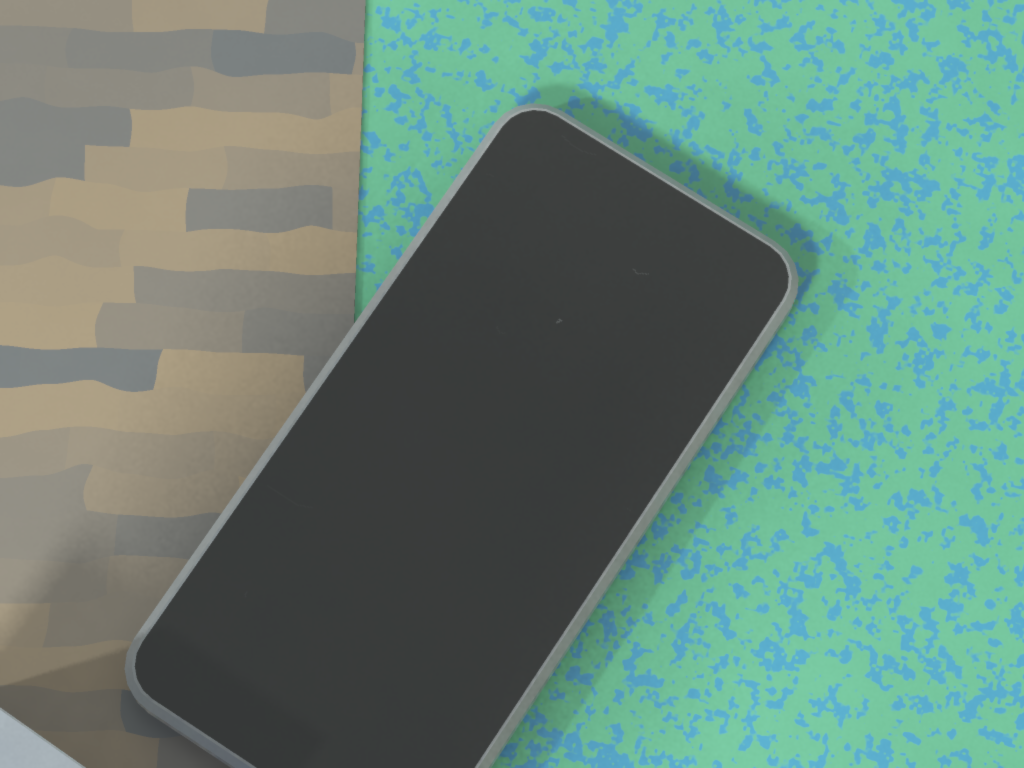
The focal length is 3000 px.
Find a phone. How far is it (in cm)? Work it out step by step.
Location: (467, 464)
Edge pixels: (314, 380), (614, 578)
Size in the image = √((614 − 314)² + (578 − 380)²) = 359 px
Actual size ≈ 6.9 cm
Distance = focal length × actual size ÷ size in the image = 3000 × 6.9 ÷ 359 = 57.7 cm
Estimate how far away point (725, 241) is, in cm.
58.1
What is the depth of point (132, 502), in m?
0.573
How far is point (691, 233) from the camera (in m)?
0.581
